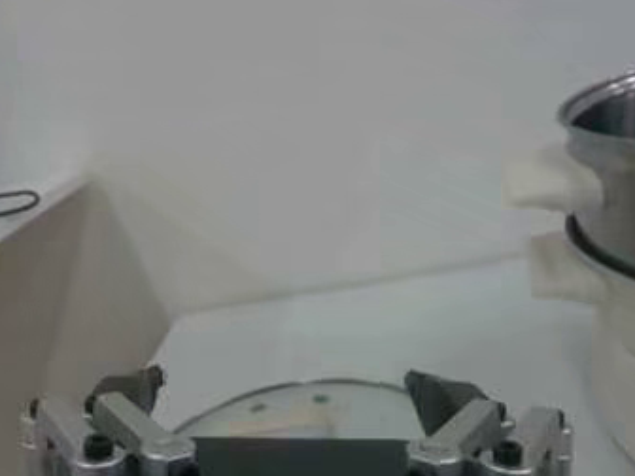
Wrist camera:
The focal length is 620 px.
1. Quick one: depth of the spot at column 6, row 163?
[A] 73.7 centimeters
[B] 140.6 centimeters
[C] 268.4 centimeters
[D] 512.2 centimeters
[A]
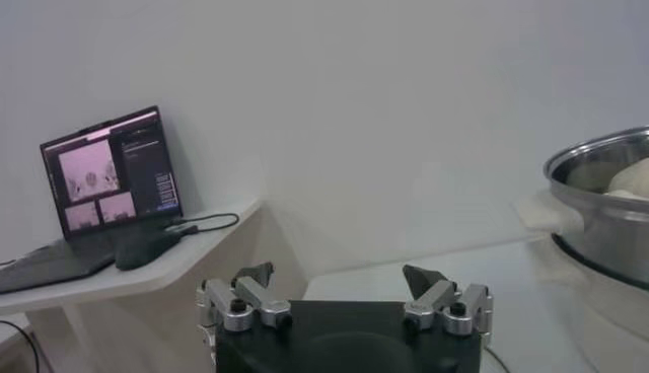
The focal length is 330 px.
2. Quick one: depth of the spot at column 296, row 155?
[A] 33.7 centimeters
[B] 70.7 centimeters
[B]
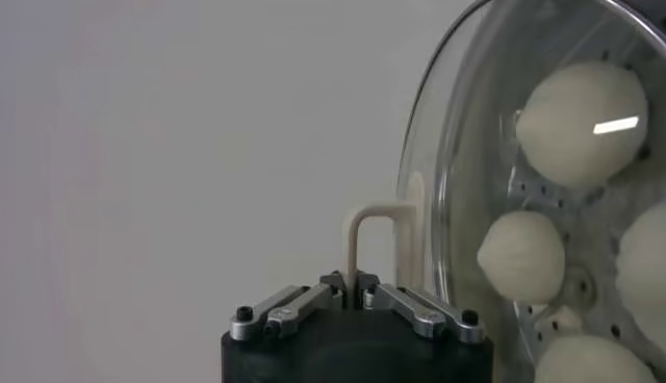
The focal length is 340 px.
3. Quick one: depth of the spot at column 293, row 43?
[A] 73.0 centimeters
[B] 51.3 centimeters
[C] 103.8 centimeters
[B]
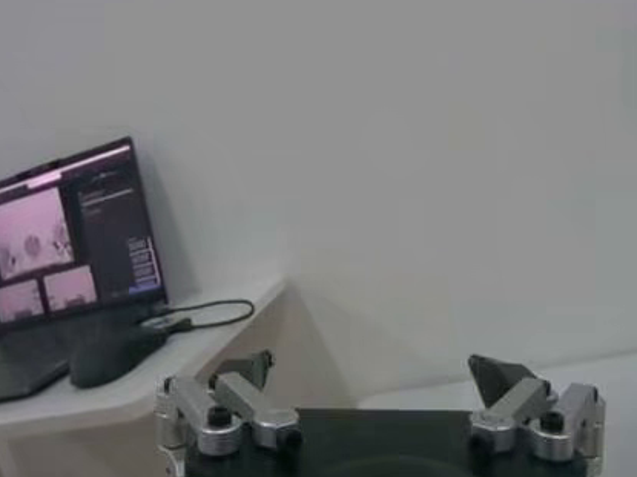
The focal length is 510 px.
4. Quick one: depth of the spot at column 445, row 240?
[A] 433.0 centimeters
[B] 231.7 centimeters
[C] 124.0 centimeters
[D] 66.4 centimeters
[D]
